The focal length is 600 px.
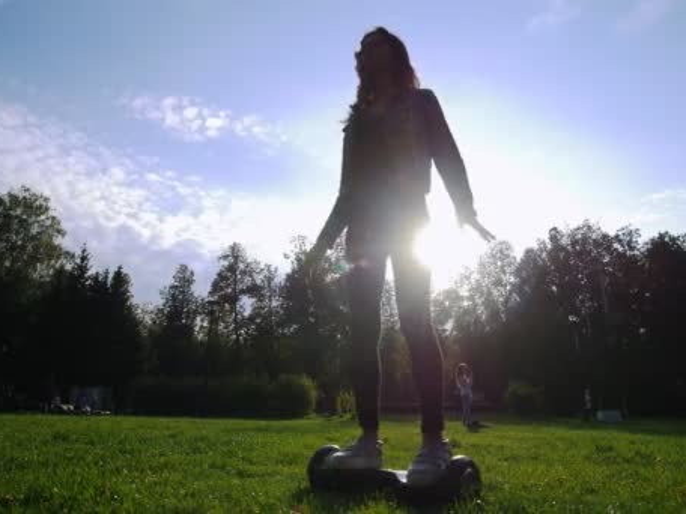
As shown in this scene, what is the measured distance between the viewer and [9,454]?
610 centimetres

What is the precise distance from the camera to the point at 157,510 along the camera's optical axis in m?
3.41

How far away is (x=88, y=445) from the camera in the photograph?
7597 mm

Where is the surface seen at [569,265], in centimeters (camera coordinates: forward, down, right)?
(6588, 92, 2534)

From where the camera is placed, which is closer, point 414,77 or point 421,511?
point 421,511

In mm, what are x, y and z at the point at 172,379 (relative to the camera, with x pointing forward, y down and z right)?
(45051, 9037, -12542)

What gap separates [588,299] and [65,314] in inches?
2033

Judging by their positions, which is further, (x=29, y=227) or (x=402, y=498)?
(x=29, y=227)

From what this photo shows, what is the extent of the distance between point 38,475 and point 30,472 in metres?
0.30

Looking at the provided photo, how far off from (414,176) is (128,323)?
56.8 m

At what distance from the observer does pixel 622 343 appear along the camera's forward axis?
57.5 metres

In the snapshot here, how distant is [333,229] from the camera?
4.64m

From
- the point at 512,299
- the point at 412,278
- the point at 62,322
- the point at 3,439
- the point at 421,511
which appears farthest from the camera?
the point at 512,299

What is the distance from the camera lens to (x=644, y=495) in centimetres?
424

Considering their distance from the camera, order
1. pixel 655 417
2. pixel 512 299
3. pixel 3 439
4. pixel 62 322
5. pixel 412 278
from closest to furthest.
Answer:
pixel 412 278
pixel 3 439
pixel 655 417
pixel 62 322
pixel 512 299

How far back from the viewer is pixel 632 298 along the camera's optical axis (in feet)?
196

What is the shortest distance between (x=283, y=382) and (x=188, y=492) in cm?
3839

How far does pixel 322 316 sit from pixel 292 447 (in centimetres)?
6086

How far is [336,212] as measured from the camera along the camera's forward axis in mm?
4662

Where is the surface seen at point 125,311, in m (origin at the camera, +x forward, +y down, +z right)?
(57.18, 5.11, -20.19)

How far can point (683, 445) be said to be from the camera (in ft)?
32.8

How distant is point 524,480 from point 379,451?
1.46 metres

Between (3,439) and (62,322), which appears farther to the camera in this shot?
(62,322)
